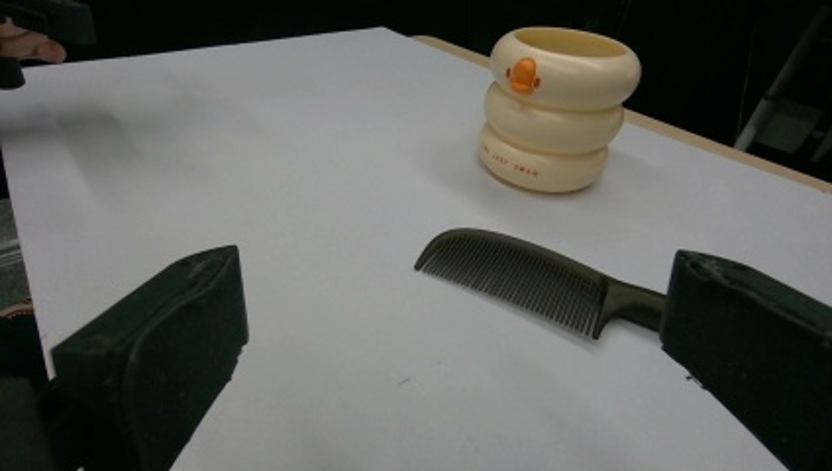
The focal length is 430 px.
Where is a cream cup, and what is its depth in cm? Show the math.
Location: (568, 69)
Endpoints: (491, 56), (636, 80)
Size in the image = √((636 − 491)² + (80 − 56)²) = 147 px
Physical size ≈ 9.7 cm
Distance = focal length × physical size ÷ size in the image = 430 × 9.7 ÷ 147 = 28.4 cm
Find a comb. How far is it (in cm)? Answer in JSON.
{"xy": [481, 260], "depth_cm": 25.1}
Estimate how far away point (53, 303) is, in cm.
21.2
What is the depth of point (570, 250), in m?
0.27
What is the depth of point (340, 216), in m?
0.28
